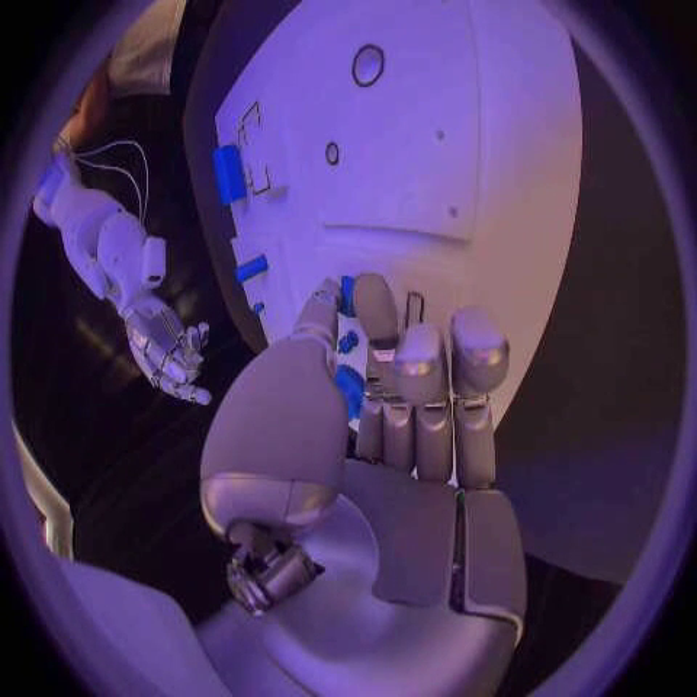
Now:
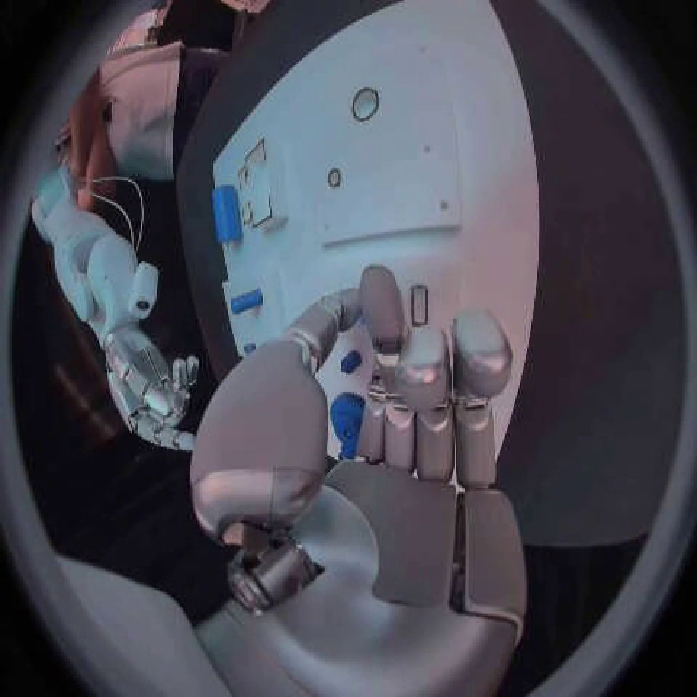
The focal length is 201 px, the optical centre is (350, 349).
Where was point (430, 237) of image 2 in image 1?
[435, 242]
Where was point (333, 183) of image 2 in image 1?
[331, 159]
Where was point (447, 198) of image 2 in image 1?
[458, 204]
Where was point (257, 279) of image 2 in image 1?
[262, 246]
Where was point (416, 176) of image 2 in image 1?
[424, 168]
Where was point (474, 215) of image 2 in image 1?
[489, 230]
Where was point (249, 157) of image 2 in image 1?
[245, 119]
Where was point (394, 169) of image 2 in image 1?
[399, 154]
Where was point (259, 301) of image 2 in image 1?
[265, 267]
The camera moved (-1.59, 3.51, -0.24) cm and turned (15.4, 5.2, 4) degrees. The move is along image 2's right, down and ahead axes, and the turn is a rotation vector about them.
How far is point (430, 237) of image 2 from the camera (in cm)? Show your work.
Match in image 1: (435, 242)
Lens distortion: too large to triangulate
Depth by eye ≈ 11.3 cm
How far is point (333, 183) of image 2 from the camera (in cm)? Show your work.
Match in image 1: (331, 159)
Lens distortion: too large to triangulate
Depth by eye ≈ 13.3 cm
